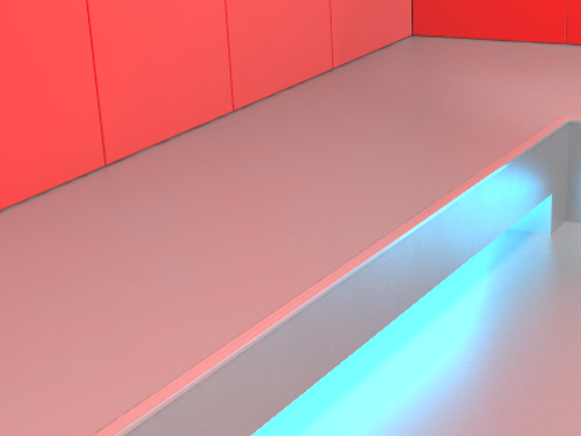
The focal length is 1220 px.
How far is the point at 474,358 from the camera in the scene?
2.26m

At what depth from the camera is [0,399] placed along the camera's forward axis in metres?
1.66

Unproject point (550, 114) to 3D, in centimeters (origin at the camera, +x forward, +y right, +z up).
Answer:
(290, 61, 24)

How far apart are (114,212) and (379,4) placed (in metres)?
1.55

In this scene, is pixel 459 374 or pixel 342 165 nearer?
pixel 459 374

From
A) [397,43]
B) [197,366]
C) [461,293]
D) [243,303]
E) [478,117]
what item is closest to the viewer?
[197,366]

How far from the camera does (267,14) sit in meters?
3.17

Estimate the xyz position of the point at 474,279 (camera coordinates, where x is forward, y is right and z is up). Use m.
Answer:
(2.62, 0.39, -0.13)

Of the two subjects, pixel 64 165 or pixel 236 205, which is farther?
pixel 64 165

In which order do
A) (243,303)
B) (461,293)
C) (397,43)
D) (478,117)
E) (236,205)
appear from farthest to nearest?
(397,43) → (478,117) → (461,293) → (236,205) → (243,303)

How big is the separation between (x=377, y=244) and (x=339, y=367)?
266mm

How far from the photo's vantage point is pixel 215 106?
3.02 metres

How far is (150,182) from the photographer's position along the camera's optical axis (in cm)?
257

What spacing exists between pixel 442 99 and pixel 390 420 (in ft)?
4.05

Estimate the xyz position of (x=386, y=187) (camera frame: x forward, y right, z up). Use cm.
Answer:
(245, 19, 6)

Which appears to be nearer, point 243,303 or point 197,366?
point 197,366

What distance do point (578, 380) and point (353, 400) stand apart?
403mm

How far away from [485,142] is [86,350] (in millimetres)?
1226

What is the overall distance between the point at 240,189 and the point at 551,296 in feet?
2.22

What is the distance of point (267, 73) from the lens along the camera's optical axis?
3.20 m

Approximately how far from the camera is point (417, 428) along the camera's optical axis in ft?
6.64

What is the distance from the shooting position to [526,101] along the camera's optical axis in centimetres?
303

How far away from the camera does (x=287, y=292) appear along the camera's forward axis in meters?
1.96
